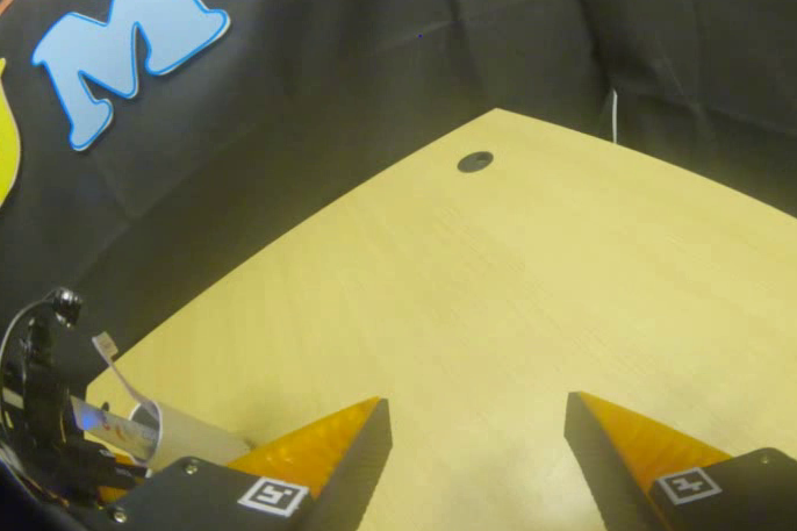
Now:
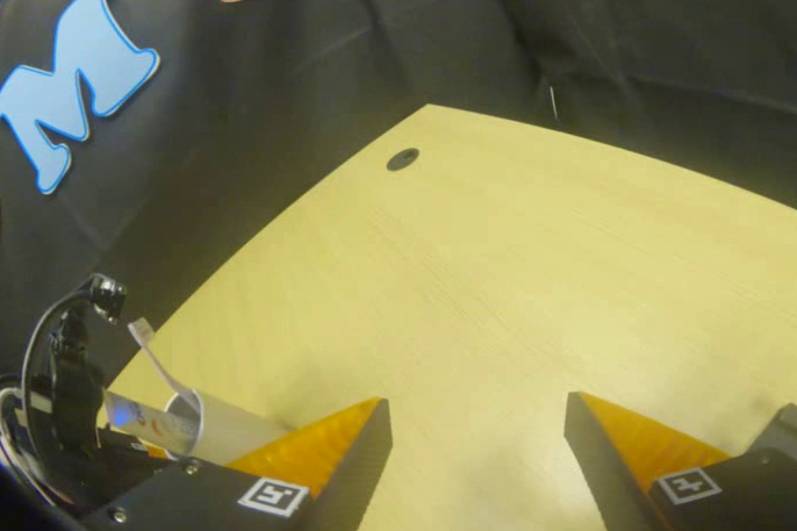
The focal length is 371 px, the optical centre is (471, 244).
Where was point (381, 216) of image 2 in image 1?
[453, 217]
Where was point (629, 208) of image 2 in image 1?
[716, 238]
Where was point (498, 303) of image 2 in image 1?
[590, 321]
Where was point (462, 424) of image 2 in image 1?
[548, 443]
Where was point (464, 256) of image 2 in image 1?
[550, 268]
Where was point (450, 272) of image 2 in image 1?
[536, 284]
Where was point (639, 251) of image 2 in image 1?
[727, 281]
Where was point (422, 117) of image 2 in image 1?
[491, 121]
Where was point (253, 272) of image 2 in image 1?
[299, 259]
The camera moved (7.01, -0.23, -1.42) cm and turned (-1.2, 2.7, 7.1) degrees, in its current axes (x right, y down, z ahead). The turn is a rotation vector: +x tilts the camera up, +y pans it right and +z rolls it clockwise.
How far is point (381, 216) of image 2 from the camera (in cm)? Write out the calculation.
In image 1: (453, 217)
Lens distortion: small
Without the rotation = (453, 217) rotated by (1.2, -2.7, -7.1) degrees = (432, 213)
Parallax in x = 432 - 381 = 51 px
Pixels from centre = 432 - 471 = -39 px
Depth = (focal length * move right - pixels from centre * move ahead) / parallax = (371 * 7.01 - (-39) * (-1.42)) / 51 = (2600.71 - 55.38) / 51 = 2545.33 / 51 = 49.9 cm
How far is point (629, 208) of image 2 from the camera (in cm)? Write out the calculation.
In image 1: (716, 238)
Lens distortion: too large to triangulate
Depth ≈ 33.1 cm
